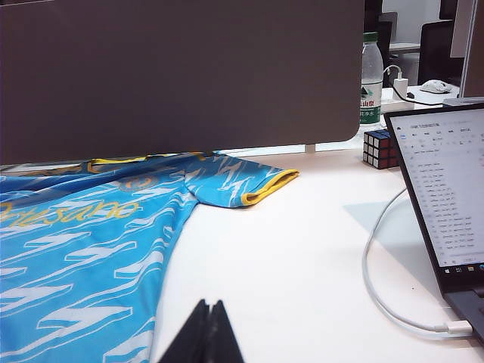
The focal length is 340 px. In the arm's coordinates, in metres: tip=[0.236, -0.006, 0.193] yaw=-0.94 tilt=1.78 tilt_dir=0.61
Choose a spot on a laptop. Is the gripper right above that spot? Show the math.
Laptop: at (446, 197)
Going straight down, the gripper lands: below the image
Offset right in the image ≈ 0.207 m
Offset up in the image ≈ 0.260 m
Image right, in the arm's axes = (cos(yaw), sin(yaw)) = (cos(-0.94), sin(-0.94)) = (0.590, -0.808)
Image up, in the arm's axes = (-sin(yaw), cos(yaw)) = (0.808, 0.590)
Move = offset right · image right + offset up · image up = 0.207 · (0.590, -0.808) + 0.260 · (0.808, 0.590) = (0.332, -0.014) m
Target = tip + move = (0.236, -0.006) + (0.332, -0.014) = (0.568, -0.020) m
Distance to move = √(0.332² + (-0.014)²) = 0.332 m
Lined up (within 0.02 m)? 0.332 ≥ 0.02, so no
